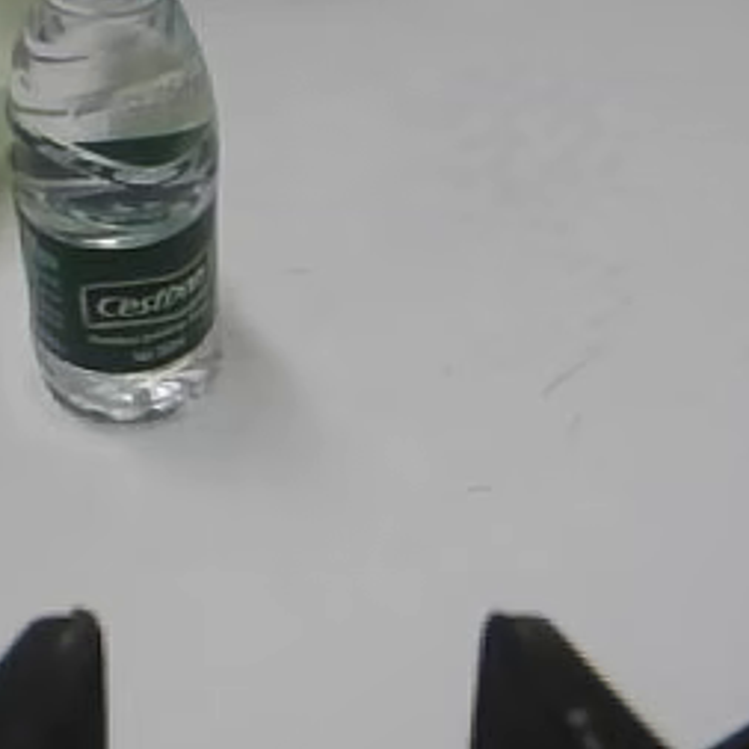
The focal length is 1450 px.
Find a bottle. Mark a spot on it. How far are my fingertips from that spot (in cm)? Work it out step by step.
Where the fingertips would meet: at (283, 708), depth ≈ 12.0 cm
Bottle: at (113, 99), depth ≈ 36.8 cm
Forward = object depth − fingertip depth = 36.8 − 12.0 = 24.8 cm
Right of the fingertips ≈ -3.8 cm
Down from the fingertips ≈ -8.9 cm
Total distance = √(forward² + right² + down²) = √(24.8² + (-3.8)² + (-8.9)²) = 26.6 cm
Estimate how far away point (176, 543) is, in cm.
42.7
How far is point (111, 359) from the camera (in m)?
0.432
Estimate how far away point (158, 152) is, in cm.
37.9
